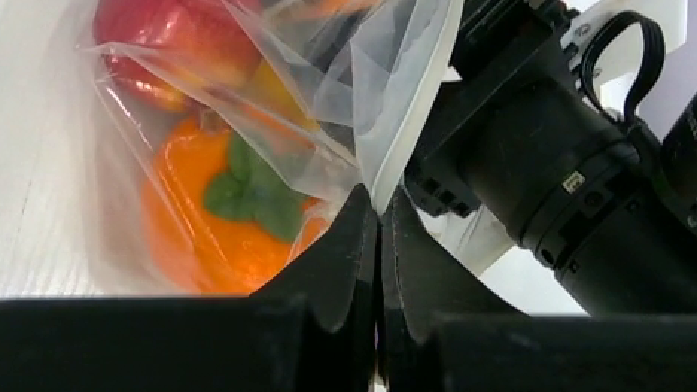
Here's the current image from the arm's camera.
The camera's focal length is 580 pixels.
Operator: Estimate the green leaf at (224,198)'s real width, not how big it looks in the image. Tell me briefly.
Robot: 1.9 centimeters
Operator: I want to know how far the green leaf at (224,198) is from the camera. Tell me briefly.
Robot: Close to 23.9 centimeters.
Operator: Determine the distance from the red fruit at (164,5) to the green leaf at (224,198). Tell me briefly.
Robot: About 8.0 centimeters, straight-line.
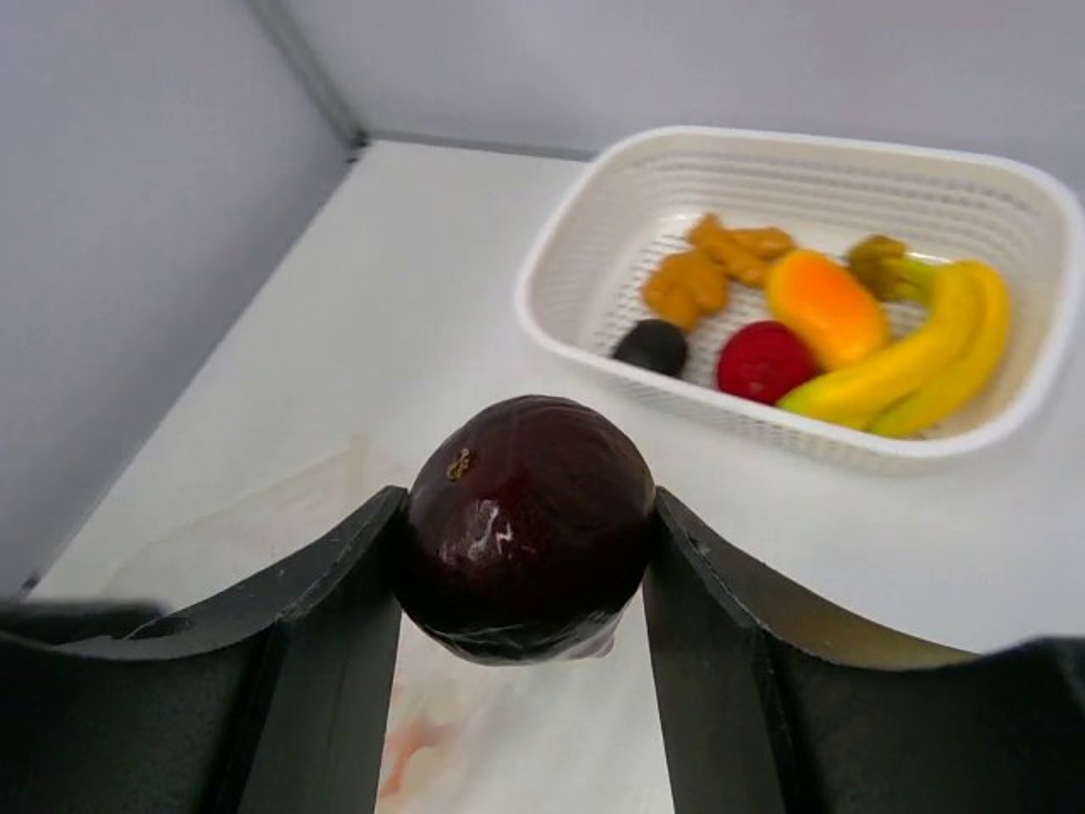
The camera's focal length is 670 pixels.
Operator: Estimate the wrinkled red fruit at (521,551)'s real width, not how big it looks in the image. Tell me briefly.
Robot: 4.6 centimeters
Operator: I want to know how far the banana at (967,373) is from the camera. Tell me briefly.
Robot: Close to 40.9 centimeters.
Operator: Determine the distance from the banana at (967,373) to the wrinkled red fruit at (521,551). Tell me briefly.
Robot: About 40.4 centimeters, straight-line.
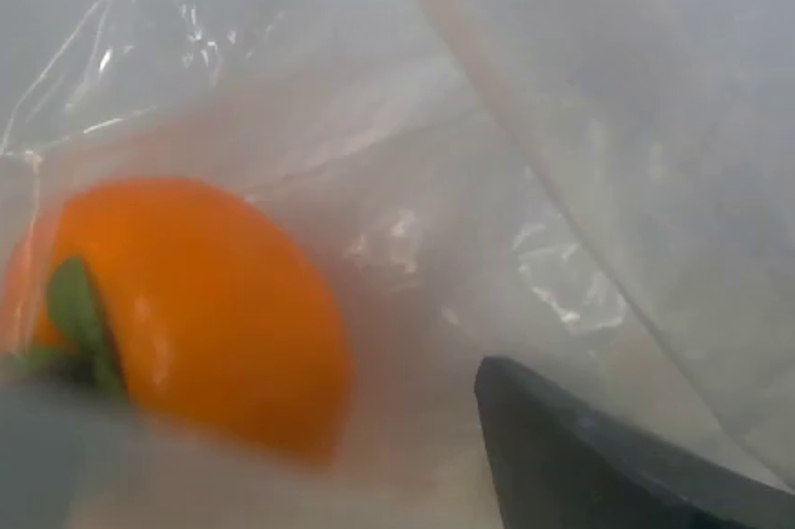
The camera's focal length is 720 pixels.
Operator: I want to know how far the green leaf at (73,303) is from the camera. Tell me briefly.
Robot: Close to 12.8 centimeters.
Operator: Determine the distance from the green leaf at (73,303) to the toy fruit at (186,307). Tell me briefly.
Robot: About 2.2 centimeters, straight-line.
